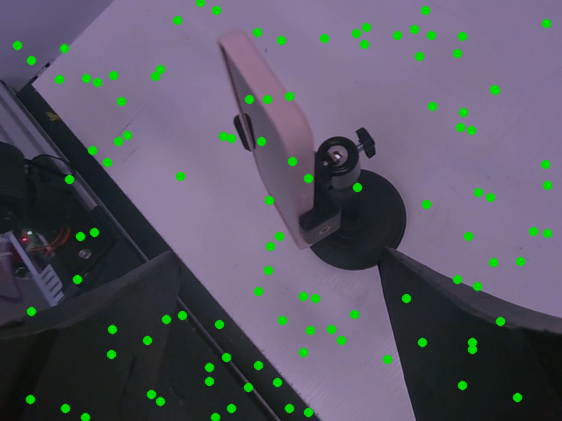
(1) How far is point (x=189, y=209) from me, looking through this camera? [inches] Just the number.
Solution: 16.9
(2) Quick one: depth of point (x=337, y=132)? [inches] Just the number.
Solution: 16.1
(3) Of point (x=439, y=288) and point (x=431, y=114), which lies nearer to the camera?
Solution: point (x=439, y=288)
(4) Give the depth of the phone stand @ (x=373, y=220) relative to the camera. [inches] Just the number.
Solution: 14.0
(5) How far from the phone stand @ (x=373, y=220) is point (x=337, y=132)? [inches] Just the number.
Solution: 4.7
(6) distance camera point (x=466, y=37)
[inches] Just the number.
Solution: 15.7
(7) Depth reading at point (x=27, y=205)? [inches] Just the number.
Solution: 15.0
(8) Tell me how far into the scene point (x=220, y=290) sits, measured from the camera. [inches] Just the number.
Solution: 15.5
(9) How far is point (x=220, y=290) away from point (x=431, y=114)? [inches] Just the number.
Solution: 12.4
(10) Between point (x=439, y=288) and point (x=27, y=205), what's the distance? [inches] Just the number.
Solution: 17.2
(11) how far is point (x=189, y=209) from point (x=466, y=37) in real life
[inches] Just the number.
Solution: 15.4
